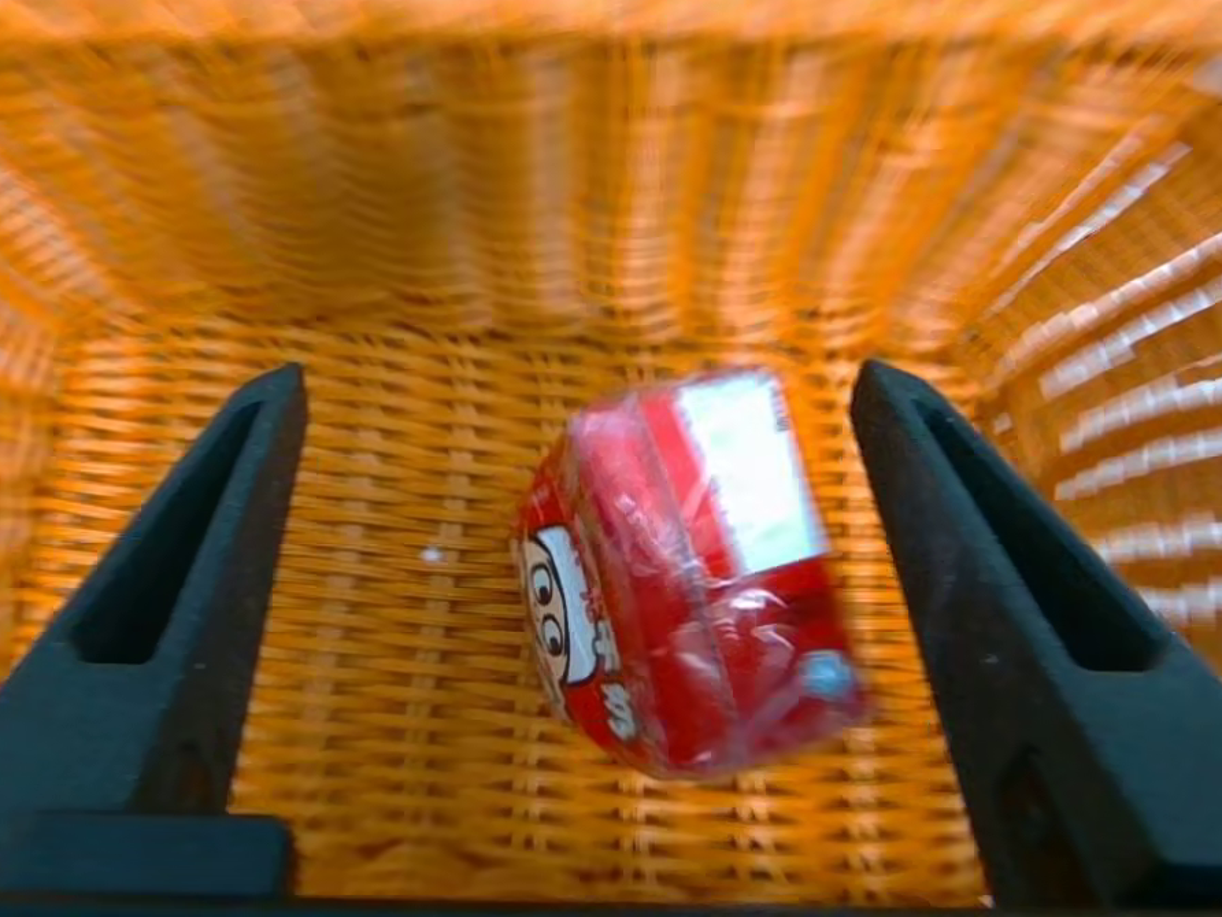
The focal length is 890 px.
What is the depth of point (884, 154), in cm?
17.3
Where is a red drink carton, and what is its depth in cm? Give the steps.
Location: (696, 573)
Edges: (631, 389), (726, 775)
Size in the image = sqrt((726 - 631)^2 + (775 - 389)^2) = 398 px
Actual size: about 5.3 cm
Distance = focal length * actual size / size in the image = 890 * 5.3 / 398 = 11.9 cm
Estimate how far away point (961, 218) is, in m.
0.186
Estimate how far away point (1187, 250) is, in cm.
16.1
